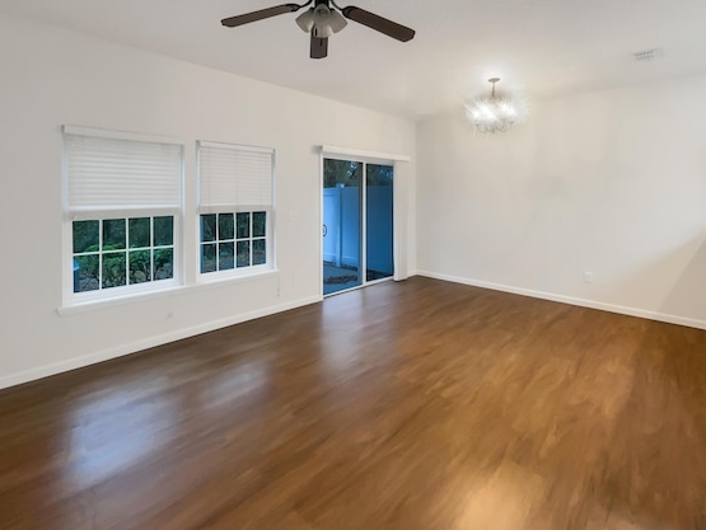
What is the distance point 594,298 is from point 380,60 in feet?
13.1

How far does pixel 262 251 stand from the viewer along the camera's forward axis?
4768 mm

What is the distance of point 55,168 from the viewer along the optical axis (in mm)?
3003

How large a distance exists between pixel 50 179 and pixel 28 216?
0.33 metres

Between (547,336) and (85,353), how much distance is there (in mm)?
4403

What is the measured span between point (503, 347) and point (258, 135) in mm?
3446

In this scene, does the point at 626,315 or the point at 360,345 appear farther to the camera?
the point at 626,315

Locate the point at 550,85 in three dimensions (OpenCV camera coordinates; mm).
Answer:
(2311, -2110, 4676)

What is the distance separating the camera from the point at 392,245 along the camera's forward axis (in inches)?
270

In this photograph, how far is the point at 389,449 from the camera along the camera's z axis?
2.26 metres

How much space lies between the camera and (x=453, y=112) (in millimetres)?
6120

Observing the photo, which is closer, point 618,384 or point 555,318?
point 618,384

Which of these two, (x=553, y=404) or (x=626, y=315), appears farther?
(x=626, y=315)

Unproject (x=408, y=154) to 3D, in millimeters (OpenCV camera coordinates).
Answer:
(940, -1877, 6652)

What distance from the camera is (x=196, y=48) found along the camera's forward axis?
3433 mm

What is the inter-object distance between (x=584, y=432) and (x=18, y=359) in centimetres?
404

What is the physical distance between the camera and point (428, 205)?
22.3ft

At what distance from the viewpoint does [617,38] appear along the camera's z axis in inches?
132

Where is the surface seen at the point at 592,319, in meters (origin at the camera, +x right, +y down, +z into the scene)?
(2.82, 0.65, 4.73)

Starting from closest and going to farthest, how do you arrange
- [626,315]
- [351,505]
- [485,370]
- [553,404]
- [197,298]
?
[351,505]
[553,404]
[485,370]
[197,298]
[626,315]

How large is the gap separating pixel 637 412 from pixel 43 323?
4436 millimetres

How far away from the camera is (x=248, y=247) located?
4611mm

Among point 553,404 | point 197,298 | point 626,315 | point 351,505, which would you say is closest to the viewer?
point 351,505
